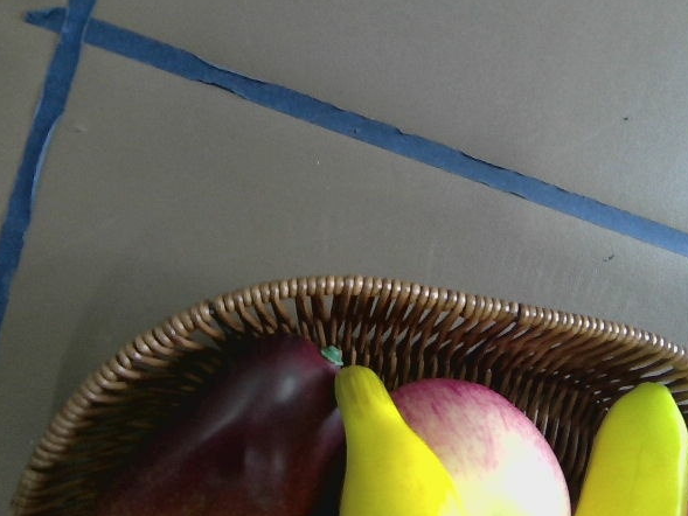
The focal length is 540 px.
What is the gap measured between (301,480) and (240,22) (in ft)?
0.560

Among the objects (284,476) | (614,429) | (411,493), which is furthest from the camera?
(614,429)

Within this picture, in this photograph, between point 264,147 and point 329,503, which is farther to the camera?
point 264,147

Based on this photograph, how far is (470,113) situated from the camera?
0.227m

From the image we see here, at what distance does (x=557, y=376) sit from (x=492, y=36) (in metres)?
0.148

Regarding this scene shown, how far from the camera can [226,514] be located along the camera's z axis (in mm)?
173

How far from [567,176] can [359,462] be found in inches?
6.21

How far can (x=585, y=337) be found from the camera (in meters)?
0.199

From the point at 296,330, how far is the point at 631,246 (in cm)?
15.7

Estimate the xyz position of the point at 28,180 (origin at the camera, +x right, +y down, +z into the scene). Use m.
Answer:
(-0.122, -0.030, 0.211)

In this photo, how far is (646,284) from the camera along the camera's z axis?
0.248m

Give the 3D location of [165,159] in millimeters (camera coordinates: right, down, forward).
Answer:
(-71, -39, 215)

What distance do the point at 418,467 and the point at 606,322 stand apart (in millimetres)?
100

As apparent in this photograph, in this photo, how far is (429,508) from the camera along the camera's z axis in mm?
135

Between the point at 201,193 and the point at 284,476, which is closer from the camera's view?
the point at 284,476

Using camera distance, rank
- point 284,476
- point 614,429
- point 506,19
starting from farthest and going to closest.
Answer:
point 506,19
point 614,429
point 284,476

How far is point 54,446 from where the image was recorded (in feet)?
0.600

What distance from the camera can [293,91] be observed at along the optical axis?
0.217m

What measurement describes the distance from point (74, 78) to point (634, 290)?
10.03 inches

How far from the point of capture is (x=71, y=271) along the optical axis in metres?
0.218

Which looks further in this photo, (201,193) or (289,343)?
(201,193)

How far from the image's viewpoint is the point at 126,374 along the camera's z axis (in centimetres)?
18.3

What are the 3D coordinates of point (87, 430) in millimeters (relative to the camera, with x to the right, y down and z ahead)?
(-89, 60, 189)
